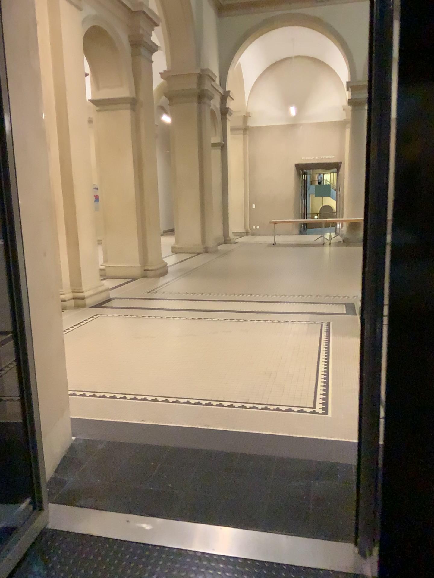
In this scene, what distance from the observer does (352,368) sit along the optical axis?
3910 mm

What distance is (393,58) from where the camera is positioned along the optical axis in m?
1.50

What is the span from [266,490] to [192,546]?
0.47m

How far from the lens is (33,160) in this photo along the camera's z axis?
2291 mm

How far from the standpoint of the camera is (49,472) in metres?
2.47

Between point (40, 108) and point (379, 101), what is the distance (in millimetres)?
1712

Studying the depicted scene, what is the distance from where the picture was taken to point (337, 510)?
2119 millimetres

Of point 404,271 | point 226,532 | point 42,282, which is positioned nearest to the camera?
point 404,271

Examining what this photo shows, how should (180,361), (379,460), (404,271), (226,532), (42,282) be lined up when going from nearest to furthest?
(404,271)
(379,460)
(226,532)
(42,282)
(180,361)

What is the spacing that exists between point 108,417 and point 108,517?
1.07 meters

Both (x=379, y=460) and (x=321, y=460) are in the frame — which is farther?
(x=321, y=460)

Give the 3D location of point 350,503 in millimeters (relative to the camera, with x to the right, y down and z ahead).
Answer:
(593, 969, 2145)

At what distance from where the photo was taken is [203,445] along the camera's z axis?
2764 millimetres

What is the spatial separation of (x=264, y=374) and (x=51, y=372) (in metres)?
1.78

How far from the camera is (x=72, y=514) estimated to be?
2.14 metres

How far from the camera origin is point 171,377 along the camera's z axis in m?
3.82

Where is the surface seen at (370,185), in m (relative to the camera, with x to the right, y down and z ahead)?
(0.52, -0.35, 1.64)

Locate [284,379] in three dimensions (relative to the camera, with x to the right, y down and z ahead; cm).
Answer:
(52, 71, 370)

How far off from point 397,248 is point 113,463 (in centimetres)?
196

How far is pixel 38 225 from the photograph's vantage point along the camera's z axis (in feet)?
7.74

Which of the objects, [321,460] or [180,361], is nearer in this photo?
[321,460]

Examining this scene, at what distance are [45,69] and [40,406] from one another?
1.79 metres
